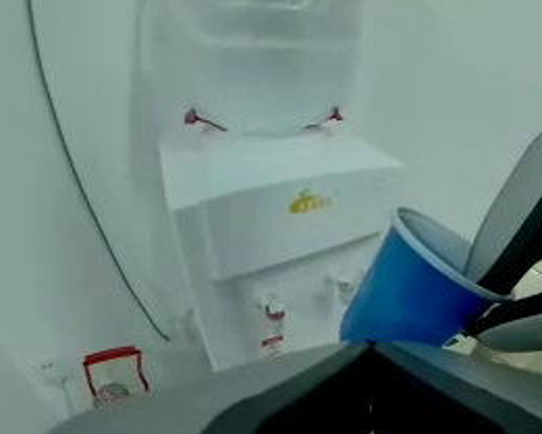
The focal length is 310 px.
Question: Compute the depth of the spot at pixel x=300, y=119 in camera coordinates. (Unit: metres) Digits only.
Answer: 0.390

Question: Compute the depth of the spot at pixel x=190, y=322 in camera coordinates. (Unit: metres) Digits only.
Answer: 0.720

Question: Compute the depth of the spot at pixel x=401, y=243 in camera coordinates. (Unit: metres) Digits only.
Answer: 0.119

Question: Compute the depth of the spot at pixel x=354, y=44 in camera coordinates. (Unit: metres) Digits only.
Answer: 0.344

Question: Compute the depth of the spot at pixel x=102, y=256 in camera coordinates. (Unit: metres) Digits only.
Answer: 0.574

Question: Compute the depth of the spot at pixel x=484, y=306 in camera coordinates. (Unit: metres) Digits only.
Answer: 0.102

